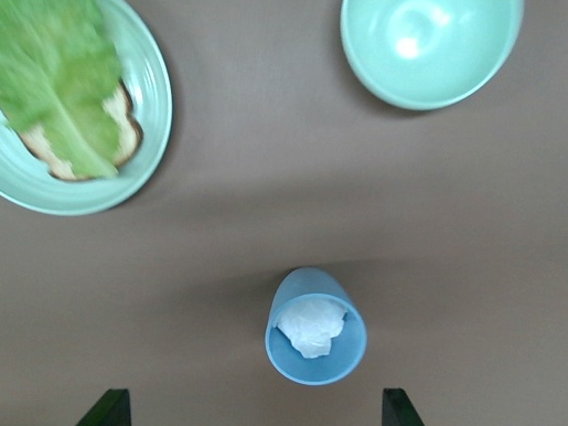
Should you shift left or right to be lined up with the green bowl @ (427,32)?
Right.
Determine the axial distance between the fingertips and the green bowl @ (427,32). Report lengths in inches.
8.7 in.
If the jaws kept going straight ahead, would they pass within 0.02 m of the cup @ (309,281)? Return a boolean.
False
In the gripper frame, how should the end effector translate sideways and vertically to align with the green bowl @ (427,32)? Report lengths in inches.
Right: 5.2 in; up: 8.6 in.
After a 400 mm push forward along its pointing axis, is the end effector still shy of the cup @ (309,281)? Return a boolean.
False
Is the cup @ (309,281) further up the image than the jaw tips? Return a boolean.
True.
